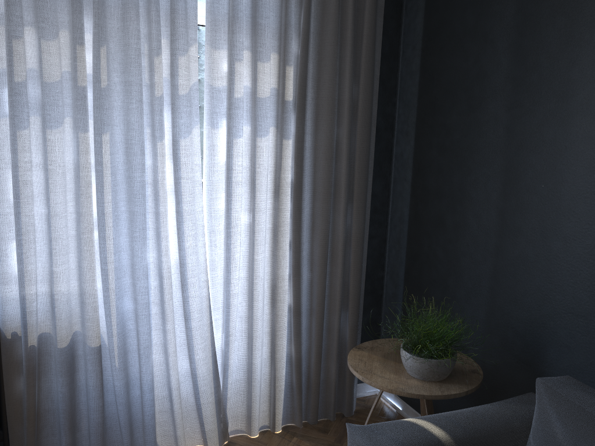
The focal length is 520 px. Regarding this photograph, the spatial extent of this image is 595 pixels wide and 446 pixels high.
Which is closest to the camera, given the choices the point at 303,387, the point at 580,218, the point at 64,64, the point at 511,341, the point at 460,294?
the point at 580,218

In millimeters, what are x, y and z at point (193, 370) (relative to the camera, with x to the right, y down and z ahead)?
(-509, 682, 2516)

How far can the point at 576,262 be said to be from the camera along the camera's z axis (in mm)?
1974

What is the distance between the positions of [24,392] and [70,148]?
1.11m

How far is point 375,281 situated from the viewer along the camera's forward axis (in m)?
3.17

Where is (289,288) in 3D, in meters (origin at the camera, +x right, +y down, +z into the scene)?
(-0.04, 0.30, 2.74)

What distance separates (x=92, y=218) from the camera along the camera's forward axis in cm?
224

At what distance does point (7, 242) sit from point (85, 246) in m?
0.30

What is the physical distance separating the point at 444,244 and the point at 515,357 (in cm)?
66

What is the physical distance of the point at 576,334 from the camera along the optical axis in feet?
6.51

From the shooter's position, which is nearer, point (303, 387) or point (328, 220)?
point (328, 220)

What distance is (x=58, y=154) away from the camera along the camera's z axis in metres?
2.15

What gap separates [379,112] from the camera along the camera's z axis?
9.75 feet

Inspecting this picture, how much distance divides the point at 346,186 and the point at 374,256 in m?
0.62

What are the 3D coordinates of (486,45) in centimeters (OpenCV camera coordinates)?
(86, -85, 236)

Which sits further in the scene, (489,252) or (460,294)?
(460,294)

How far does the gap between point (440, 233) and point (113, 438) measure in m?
1.92

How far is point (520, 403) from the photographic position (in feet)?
6.63

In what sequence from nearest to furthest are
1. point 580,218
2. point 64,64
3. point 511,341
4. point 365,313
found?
point 580,218 → point 64,64 → point 511,341 → point 365,313

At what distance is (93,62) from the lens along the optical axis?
2140 mm

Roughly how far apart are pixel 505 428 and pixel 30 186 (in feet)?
6.85

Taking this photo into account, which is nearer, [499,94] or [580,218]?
[580,218]

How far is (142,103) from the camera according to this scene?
2.24 metres
